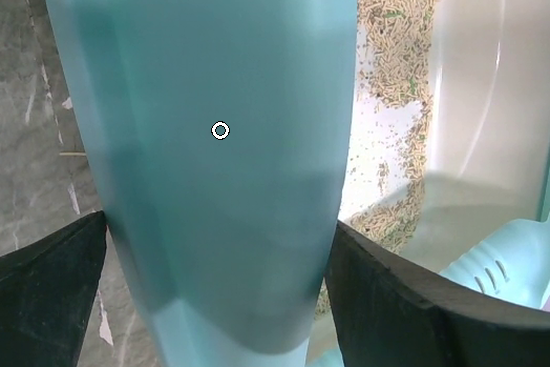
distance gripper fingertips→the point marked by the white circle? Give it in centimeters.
Approx. 5.3 centimeters.
